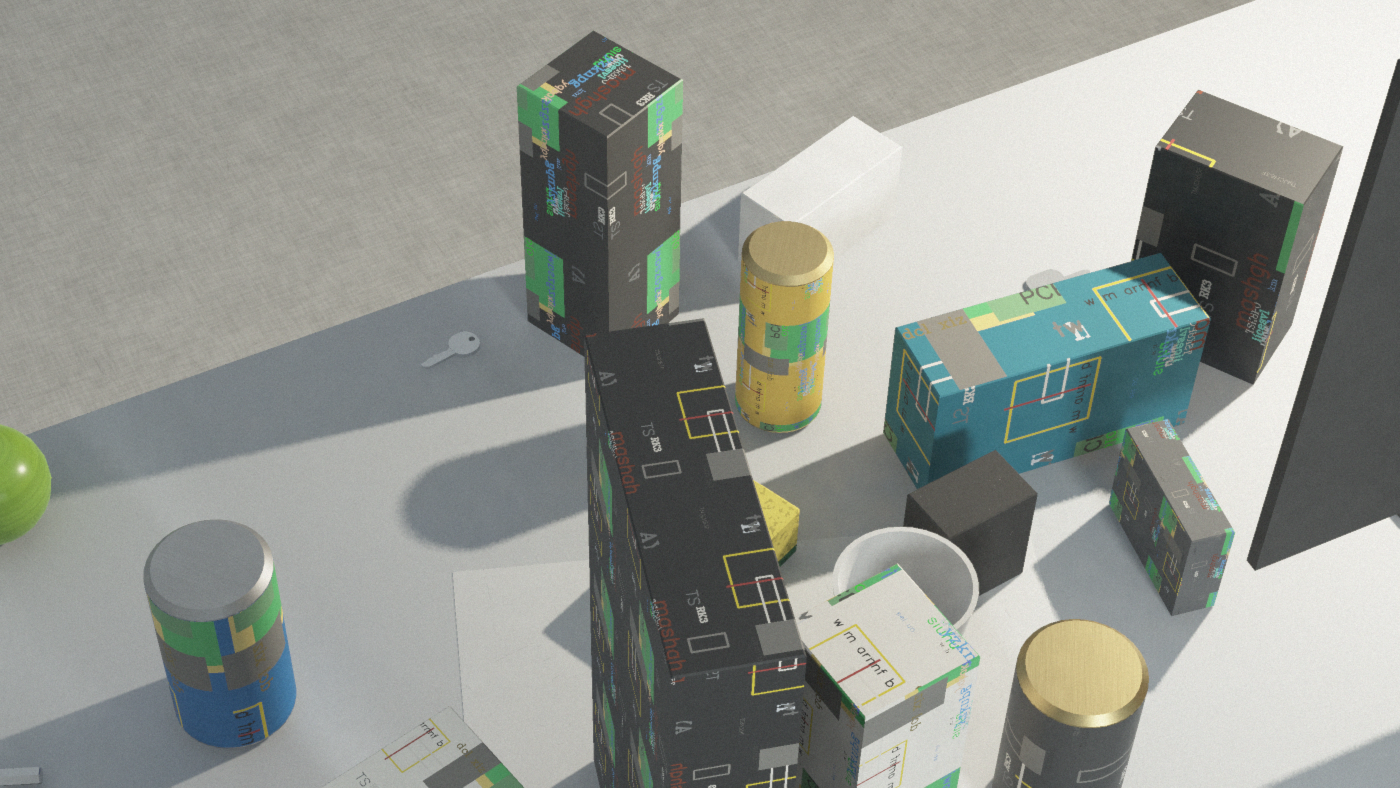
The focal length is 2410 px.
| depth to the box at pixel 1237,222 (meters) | 1.42 |
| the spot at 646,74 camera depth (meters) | 1.39 |
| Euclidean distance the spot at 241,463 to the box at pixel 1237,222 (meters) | 0.61 |
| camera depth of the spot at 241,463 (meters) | 1.44 |
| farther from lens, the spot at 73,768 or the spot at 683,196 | spot at 683,196 |
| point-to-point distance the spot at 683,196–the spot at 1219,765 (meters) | 1.35 |
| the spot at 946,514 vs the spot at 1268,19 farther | spot at 1268,19 |
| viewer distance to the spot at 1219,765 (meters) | 1.31 |
